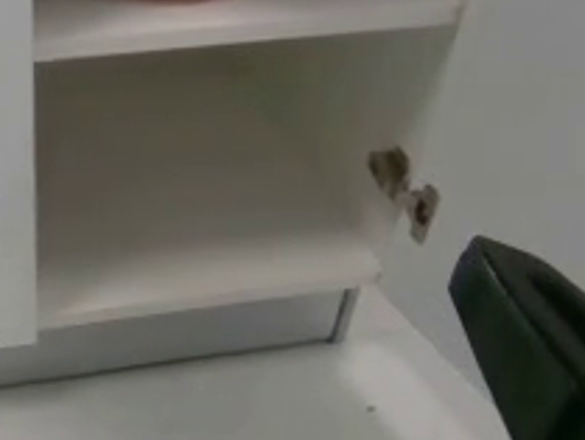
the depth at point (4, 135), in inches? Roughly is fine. 28 inches, roughly.
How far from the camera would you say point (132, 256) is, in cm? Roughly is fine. 95 centimetres or so.
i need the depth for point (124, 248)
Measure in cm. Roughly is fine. It's 96 centimetres away.
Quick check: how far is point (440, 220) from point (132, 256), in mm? Best guess: 300 millimetres.
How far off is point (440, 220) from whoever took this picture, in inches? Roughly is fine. Looks like 36 inches.
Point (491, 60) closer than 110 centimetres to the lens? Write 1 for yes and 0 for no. 1
